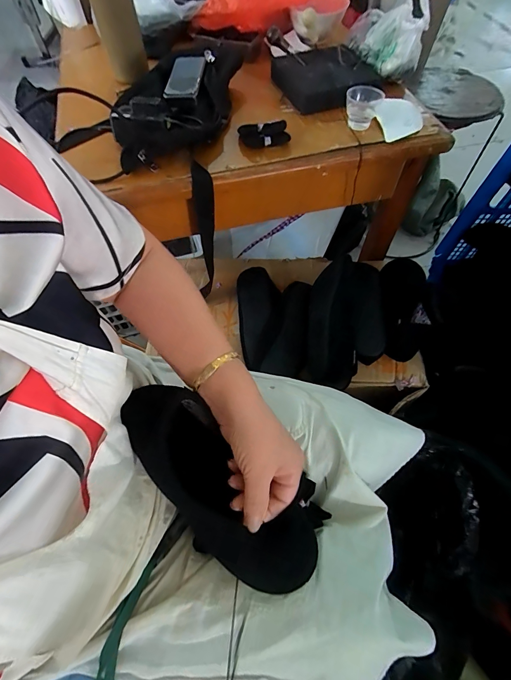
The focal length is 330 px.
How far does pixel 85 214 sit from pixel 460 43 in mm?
2487

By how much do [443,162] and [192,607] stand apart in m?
1.904

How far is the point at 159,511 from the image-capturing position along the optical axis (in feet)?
1.161

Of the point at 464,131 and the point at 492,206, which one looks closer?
the point at 492,206

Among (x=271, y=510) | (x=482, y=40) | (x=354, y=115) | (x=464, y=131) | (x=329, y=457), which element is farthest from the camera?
(x=482, y=40)

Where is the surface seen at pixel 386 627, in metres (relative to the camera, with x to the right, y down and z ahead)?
(0.131, 0.288, 0.329)

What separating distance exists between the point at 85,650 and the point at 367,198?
729mm

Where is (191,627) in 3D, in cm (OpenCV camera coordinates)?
(-6.3, 28.5, 32.5)

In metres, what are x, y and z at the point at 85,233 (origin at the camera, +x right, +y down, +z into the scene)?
(-0.133, -0.084, 0.257)

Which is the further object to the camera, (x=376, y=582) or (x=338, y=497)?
(x=338, y=497)

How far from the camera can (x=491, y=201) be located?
0.838 m

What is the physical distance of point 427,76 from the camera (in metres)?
0.867

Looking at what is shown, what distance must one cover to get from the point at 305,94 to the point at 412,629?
744mm

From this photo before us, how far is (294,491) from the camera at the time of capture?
0.321 m

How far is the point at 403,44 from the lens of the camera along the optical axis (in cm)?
53.4

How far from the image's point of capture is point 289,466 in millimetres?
314

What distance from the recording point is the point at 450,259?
100.8cm

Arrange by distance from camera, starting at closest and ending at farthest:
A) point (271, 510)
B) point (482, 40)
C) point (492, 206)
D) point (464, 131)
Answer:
point (271, 510) < point (492, 206) < point (464, 131) < point (482, 40)

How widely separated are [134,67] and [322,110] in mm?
361

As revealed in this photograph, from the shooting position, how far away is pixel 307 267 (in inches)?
30.15

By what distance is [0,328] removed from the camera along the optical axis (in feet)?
0.542

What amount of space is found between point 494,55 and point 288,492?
2.558 meters

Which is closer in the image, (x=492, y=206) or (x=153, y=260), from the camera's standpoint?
(x=153, y=260)
